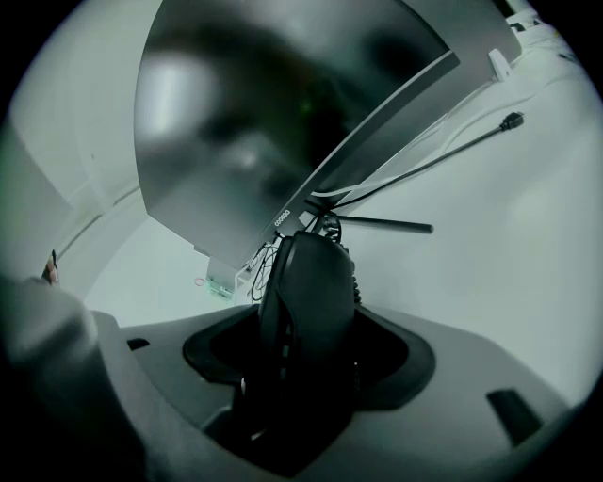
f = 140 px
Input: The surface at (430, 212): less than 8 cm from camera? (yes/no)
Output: no
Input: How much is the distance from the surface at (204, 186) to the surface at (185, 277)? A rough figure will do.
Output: 195 cm
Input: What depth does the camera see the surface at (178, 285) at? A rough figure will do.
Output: 140 cm
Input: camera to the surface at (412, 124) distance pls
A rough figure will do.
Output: 15 cm
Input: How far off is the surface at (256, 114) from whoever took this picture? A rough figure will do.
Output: 13 cm
